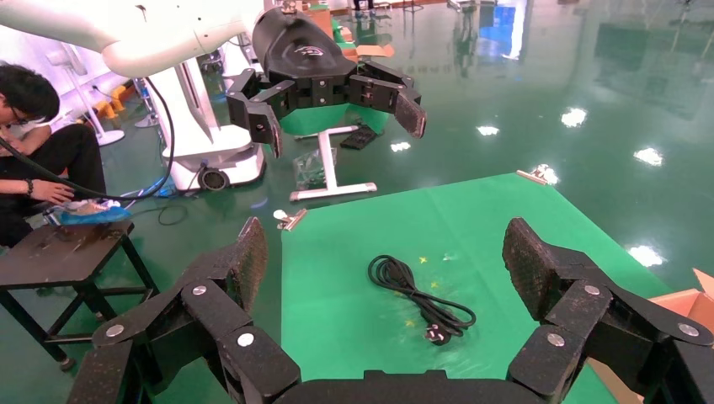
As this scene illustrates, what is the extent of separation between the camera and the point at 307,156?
240.5cm

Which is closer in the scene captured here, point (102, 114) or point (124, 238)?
point (124, 238)

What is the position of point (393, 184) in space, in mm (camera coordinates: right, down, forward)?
(189, -119, 2033)

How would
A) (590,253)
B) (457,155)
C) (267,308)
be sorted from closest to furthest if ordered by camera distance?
1. (590,253)
2. (267,308)
3. (457,155)

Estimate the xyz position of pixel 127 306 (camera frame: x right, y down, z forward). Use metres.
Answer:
(-0.915, 0.397, 1.438)

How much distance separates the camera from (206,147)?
2103mm

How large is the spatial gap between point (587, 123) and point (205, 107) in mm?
2315

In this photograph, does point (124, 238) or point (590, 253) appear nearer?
point (590, 253)

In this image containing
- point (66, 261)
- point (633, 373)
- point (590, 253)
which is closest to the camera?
point (633, 373)

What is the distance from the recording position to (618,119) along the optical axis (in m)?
2.265

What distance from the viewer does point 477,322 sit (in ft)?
1.726

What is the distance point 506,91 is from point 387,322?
2729mm

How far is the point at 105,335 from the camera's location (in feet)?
0.278

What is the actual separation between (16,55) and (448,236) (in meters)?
3.750

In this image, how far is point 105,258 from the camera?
111.1 cm

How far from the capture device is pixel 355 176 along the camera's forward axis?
215.0 cm

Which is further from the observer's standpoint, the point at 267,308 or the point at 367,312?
the point at 267,308

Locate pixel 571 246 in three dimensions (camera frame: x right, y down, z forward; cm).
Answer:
(37.0, 7.0, 63.7)

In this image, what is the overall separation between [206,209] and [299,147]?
854 mm

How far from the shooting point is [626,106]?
2390mm

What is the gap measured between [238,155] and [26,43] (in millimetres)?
2283

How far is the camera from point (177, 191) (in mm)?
2192

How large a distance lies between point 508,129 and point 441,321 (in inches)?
82.31
